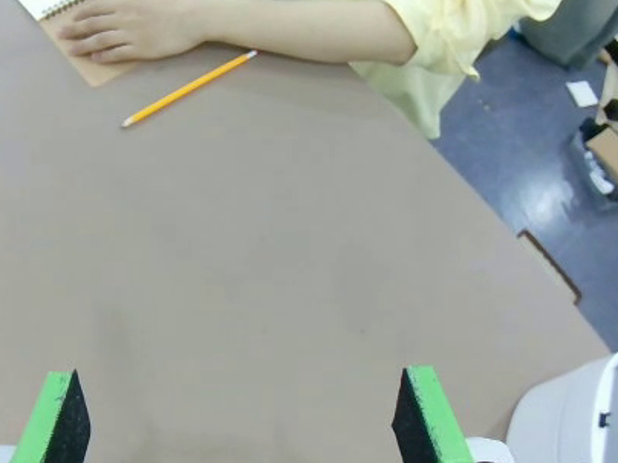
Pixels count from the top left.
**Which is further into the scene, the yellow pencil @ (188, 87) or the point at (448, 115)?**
the point at (448, 115)

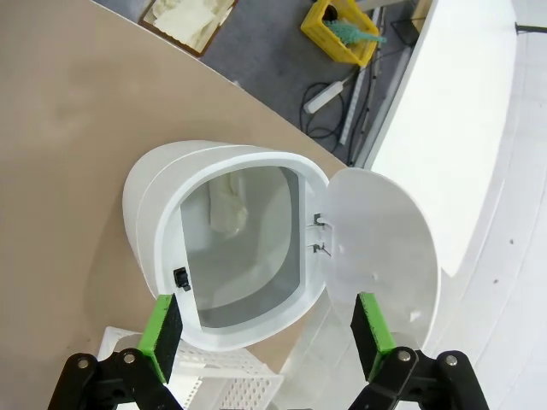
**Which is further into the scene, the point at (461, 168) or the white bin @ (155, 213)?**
the point at (461, 168)

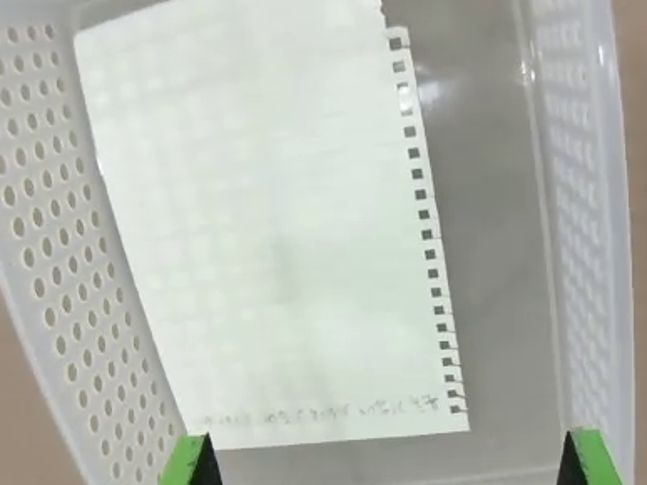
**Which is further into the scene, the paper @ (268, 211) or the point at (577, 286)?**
the paper @ (268, 211)

